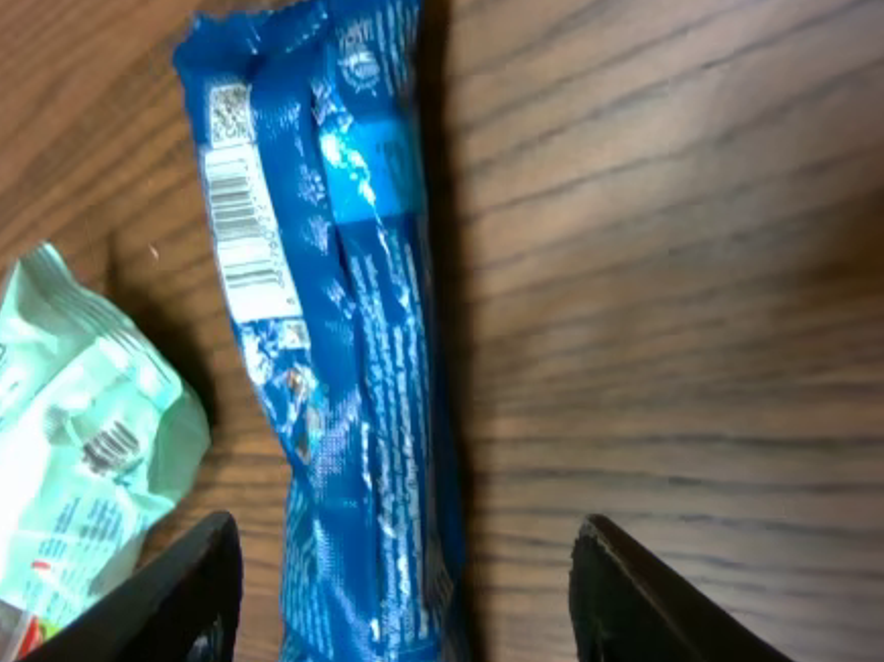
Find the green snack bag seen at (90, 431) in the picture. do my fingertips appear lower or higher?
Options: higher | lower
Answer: lower
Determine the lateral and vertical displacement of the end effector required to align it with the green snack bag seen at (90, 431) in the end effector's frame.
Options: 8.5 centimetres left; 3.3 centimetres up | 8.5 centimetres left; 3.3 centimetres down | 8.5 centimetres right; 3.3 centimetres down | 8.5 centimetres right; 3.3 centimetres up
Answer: 8.5 centimetres left; 3.3 centimetres down
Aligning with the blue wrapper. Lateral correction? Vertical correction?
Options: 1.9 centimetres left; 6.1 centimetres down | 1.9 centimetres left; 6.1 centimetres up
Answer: 1.9 centimetres left; 6.1 centimetres up
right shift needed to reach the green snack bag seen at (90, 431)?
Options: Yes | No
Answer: No
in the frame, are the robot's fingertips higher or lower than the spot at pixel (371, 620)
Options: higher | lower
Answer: higher
